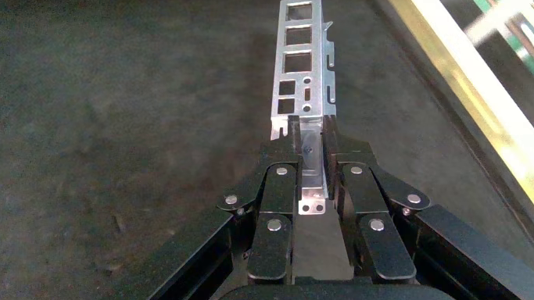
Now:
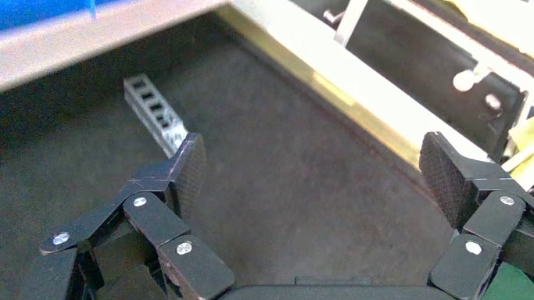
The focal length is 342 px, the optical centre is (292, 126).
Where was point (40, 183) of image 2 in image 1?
[15, 79]
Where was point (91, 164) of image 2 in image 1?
[110, 79]
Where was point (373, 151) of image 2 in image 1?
[516, 212]
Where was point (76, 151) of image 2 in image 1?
[95, 50]
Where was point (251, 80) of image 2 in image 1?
[373, 47]
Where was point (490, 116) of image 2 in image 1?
out of view
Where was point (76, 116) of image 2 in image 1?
out of view
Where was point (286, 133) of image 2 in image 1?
[406, 141]
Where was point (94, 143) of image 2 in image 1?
[129, 49]
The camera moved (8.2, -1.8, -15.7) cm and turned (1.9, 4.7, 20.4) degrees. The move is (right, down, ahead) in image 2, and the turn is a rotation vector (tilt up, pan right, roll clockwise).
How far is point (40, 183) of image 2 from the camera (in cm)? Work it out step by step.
Same point in image 1: (15, 79)
Lens distortion: small
Corrected for the turn = (15, 79) rotated by (-1.9, -4.7, -20.4) degrees = (-32, 199)
Shift in x = -32 − 40 = -72 px
Pixels from centre = -32 − 292 = -324 px
Depth = (focal length × move right − pixels from centre × move ahead) / shift = (342 × 8.2 − (-324) × (-15.7)) / (-72) = (2804.4 − 5086.8) / (-72) = -2282.4 / (-72) = 31.7 cm
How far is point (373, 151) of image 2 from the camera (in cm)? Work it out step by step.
Same point in image 1: (516, 212)
Lens distortion: small
Corrected for the turn = (516, 212) rotated by (-1.9, -4.7, -20.4) degrees = (496, 144)
Shift in x = 496 − 373 = 123 px
Pixels from centre = 496 − 292 = 204 px
Depth = (focal length × move right − pixels from centre × move ahead) / shift = (342 × 8.2 − 204 × (-15.7)) / 123 = (2804.4 − (-3202.8)) / 123 = 6007.2 / 123 = 48.8 cm
